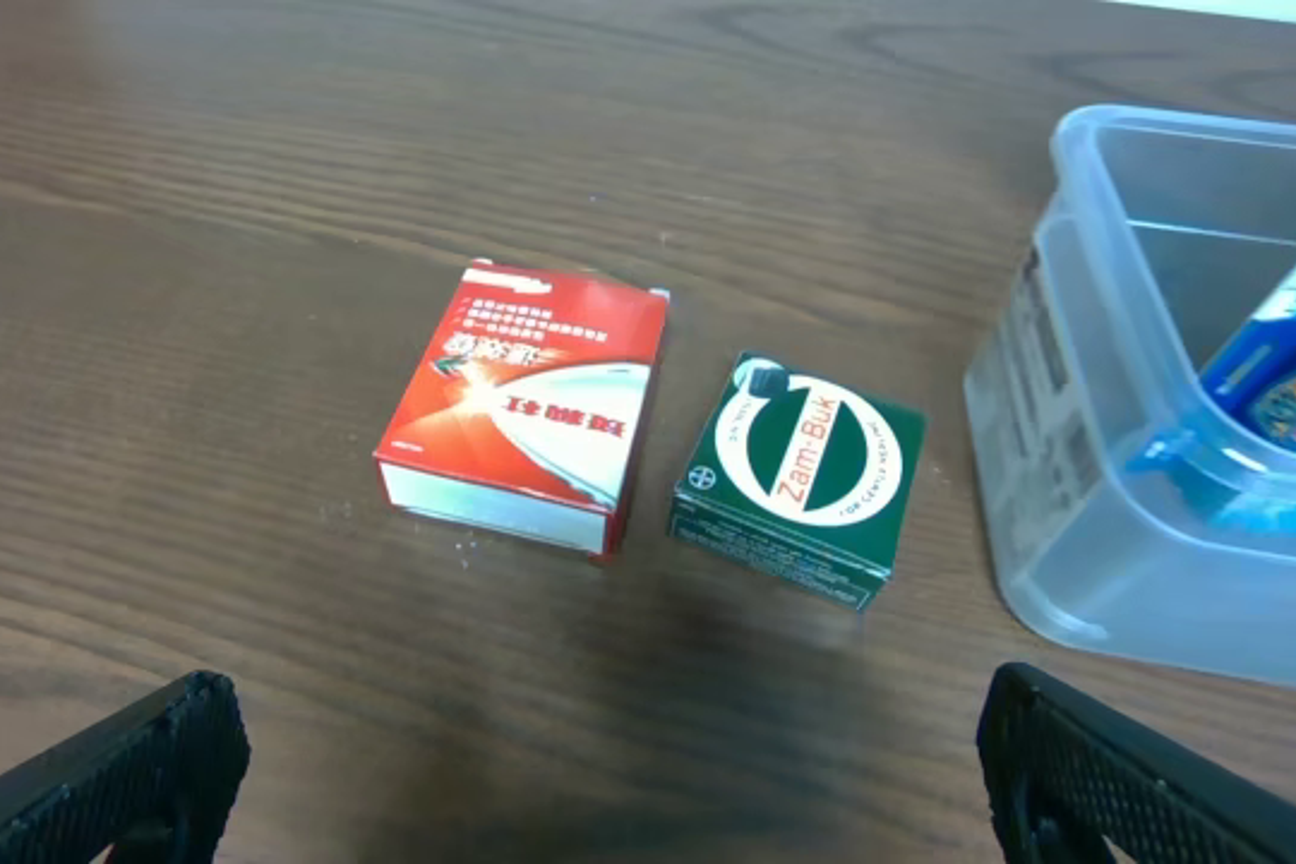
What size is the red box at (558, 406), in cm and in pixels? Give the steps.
True span ≈ 6.9 cm
Opposite edges: (415, 374), (637, 424)
Span in pixels = √((637 − 415)² + (424 − 374)²) = 228 px
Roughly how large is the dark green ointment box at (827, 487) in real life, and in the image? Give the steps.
True span ≈ 6.1 cm
Opposite edges: (702, 437), (903, 517)
Span in pixels = √((903 − 702)² + (517 − 437)²) = 216 px
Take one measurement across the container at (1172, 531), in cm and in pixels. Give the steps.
True span ≈ 15.0 cm
Opposite edges: (1160, 111), (1160, 661)
Span in pixels = 661 − 111 = 550 px
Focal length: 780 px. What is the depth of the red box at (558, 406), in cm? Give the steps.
Distance from the camera = focal length × true span / span in pixels = 780 × 6.9 / 228 = 23.6 cm
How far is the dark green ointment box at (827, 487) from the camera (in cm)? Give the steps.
Distance from the camera = focal length × true span / span in pixels = 780 × 6.1 / 216 = 22.0 cm
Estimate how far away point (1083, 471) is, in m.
0.175
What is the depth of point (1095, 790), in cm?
7.3
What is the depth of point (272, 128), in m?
0.366
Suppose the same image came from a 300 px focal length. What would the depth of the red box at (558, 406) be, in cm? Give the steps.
Distance from the camera = focal length × true span / span in pixels = 300 × 6.9 / 228 = 9.1 cm
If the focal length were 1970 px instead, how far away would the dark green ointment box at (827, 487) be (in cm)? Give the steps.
Distance from the camera = focal length × true span / span in pixels = 1970 × 6.1 / 216 = 55.6 cm
